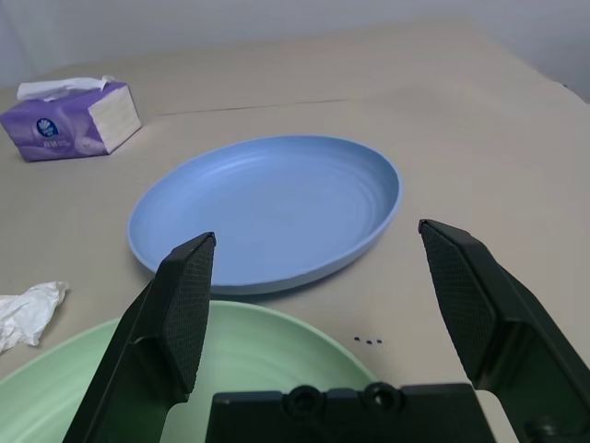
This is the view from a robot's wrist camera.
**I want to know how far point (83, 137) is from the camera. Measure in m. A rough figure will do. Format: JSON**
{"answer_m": 0.42}

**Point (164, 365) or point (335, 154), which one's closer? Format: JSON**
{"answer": "point (164, 365)"}

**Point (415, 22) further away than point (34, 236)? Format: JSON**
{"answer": true}

